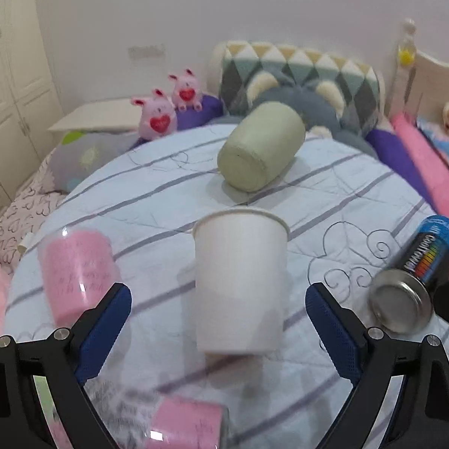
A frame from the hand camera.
Interpolating halfway from the white paper cup at 239,243 toward the pink cup at 78,268, is the new point to the right or left of where you started? Format: JSON
Answer:
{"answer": "left"}
Were the wrist camera rolled upside down about its lens axis, would the white paper cup at 239,243 show up to the left or right of the pink cup at 78,268? Format: JSON
Answer:
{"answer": "left"}
